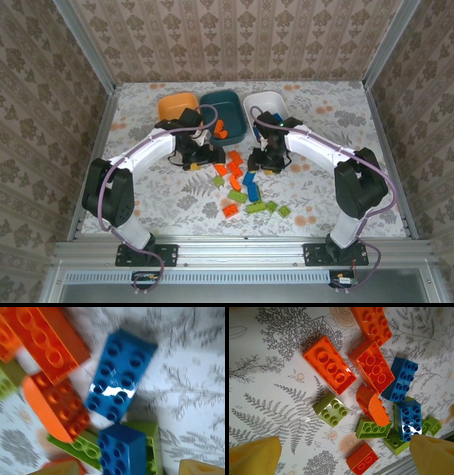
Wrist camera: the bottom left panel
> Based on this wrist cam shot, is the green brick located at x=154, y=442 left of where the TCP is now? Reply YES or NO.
NO.
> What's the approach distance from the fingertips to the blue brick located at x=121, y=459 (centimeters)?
4.2
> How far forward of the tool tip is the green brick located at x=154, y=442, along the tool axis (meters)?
0.053
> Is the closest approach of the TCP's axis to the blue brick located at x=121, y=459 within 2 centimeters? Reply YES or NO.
NO.
